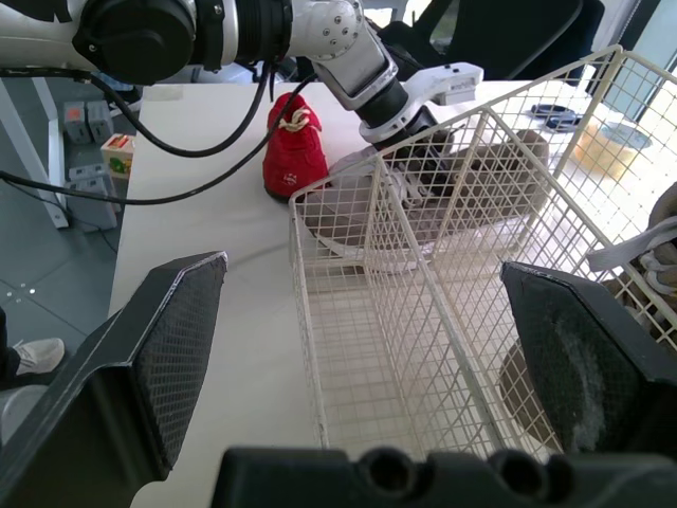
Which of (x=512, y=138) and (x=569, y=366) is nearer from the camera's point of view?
(x=569, y=366)

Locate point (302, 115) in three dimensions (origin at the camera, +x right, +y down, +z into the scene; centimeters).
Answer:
(-3.7, -15.4, 46.0)

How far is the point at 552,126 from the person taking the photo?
2.149 feet

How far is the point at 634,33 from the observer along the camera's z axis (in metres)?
1.013

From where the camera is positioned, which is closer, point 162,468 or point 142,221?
point 162,468

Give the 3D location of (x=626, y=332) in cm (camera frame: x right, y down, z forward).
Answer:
(4.6, 1.2, 6.4)

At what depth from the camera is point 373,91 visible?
1.176 feet

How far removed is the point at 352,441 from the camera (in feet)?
0.947

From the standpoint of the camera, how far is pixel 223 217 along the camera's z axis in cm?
43.8

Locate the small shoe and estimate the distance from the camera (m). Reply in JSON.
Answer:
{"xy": [294, 147], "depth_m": 0.454}

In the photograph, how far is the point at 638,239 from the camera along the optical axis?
151 millimetres

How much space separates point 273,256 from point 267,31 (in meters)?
0.198

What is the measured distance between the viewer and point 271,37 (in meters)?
0.300

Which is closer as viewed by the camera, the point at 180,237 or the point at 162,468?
the point at 162,468

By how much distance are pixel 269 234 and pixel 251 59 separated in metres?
0.172

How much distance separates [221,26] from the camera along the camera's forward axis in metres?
0.276

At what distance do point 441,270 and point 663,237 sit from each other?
0.247 m

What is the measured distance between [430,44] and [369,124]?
35.13 inches
